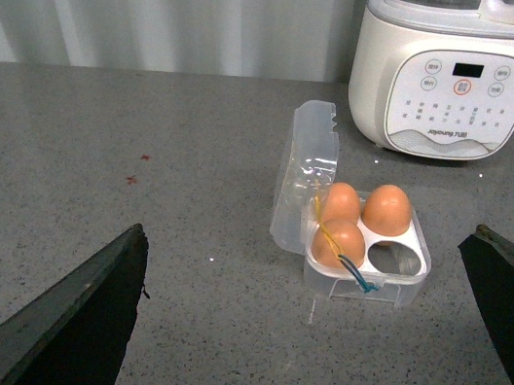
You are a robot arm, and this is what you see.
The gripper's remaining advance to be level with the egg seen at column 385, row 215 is 177 mm.
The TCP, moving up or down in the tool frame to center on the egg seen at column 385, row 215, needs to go 133 mm down.
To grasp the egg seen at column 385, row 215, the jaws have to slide right.
